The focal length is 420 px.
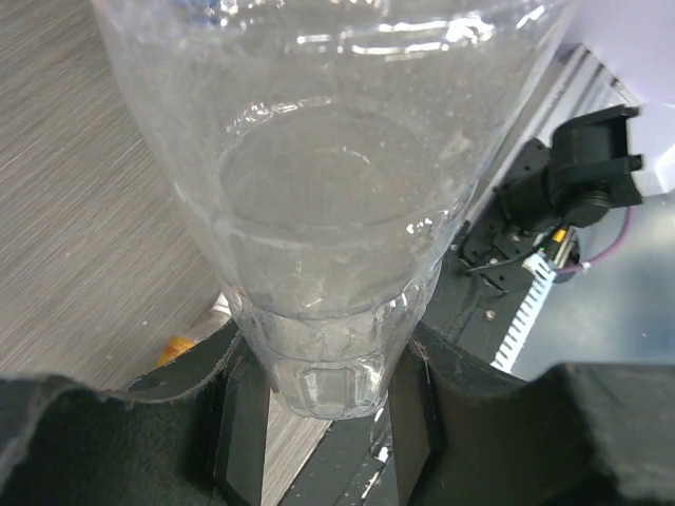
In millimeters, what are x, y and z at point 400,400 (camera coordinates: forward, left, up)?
(107, -16, -38)

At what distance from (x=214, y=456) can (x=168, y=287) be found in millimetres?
285

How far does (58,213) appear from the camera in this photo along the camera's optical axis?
0.319m

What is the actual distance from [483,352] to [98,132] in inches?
16.08

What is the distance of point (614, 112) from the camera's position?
0.341m

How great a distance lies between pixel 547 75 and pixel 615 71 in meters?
0.131

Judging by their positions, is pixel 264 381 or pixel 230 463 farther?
pixel 264 381

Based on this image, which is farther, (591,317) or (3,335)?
(591,317)

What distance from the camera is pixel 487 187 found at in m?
0.474

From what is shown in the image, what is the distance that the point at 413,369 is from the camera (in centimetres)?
8.9

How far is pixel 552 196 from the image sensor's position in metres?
0.379

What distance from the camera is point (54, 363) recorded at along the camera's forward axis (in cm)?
29.6

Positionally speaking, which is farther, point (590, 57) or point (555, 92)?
point (590, 57)

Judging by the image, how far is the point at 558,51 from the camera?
59.9 centimetres

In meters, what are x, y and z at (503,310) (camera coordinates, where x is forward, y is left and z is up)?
(0.438, -0.175, -0.059)

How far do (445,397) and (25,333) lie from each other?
33.4cm

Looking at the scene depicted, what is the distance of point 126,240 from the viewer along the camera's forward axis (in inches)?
13.02
